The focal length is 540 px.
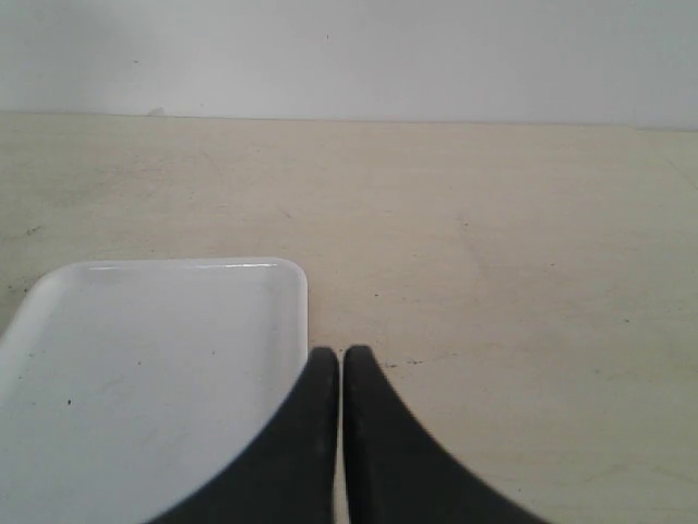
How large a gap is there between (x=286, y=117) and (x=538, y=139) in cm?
30.0

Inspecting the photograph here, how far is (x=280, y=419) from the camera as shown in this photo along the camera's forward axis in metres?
0.09

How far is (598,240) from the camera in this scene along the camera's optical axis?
466 mm

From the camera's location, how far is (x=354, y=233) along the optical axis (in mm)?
468

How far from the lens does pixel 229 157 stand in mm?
578

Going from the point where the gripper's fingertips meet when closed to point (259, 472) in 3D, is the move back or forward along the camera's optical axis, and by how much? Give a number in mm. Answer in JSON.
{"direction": "back", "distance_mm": 50}

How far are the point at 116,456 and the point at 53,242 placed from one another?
22.7 centimetres

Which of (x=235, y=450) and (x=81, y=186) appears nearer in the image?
(x=235, y=450)

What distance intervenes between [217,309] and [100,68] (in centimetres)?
39.4

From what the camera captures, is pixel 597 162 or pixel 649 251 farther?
pixel 597 162

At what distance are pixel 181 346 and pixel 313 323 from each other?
0.294ft

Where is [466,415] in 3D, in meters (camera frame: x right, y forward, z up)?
(0.070, 0.320, -0.105)

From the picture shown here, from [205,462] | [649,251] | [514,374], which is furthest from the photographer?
[649,251]

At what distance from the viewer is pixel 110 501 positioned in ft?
0.90

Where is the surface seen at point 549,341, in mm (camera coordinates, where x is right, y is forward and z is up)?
(138, 369, -70)

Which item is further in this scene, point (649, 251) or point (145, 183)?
point (145, 183)

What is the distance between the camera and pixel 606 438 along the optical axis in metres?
0.31

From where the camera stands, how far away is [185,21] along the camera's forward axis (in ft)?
1.94

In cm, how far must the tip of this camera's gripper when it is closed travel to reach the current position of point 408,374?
23.3

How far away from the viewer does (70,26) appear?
0.60m

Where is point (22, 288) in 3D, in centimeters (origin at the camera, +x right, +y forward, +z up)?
(-24.3, 40.6, -3.7)

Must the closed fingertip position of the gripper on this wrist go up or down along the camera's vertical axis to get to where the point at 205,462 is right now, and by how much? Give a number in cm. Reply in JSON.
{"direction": "down", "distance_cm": 8.9}

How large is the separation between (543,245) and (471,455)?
0.22 metres

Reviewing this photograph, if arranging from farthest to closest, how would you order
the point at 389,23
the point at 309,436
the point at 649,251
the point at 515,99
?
the point at 515,99 → the point at 389,23 → the point at 649,251 → the point at 309,436

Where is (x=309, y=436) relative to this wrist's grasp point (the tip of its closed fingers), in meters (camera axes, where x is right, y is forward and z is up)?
(-0.005, -0.040, 0.003)

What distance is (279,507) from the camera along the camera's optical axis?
0.06 metres

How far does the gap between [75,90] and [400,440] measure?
0.69 meters
